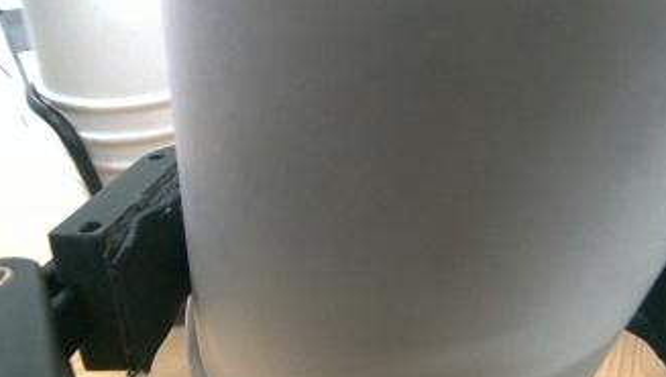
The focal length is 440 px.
[INFO] the spot at x=92, y=170 camera depth: 20.1 centimeters
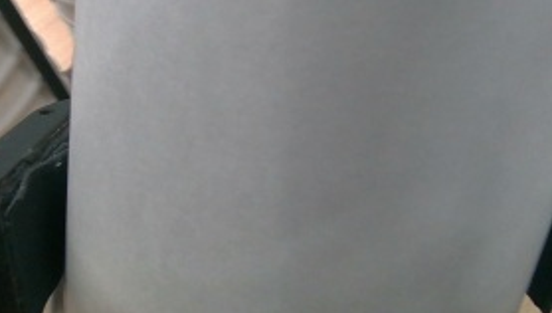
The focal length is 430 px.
[INFO] the spot at x=327, y=0 camera depth: 3.9 centimeters
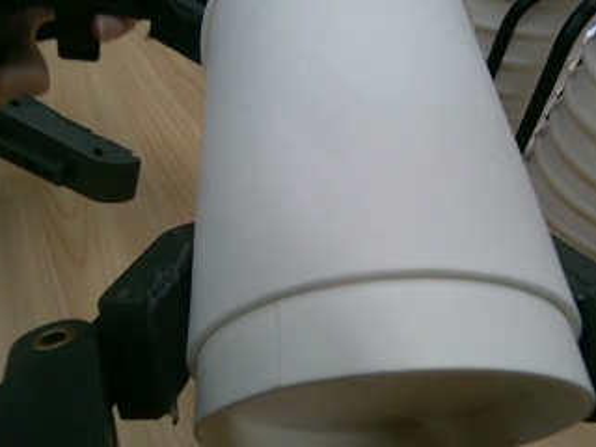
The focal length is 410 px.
[INFO] the spot at x=310, y=272 camera depth: 5.3 centimeters
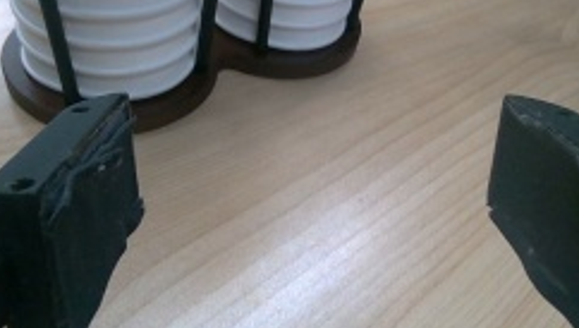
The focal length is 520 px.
[INFO] the spot at x=498, y=307 camera depth: 21.7 centimeters
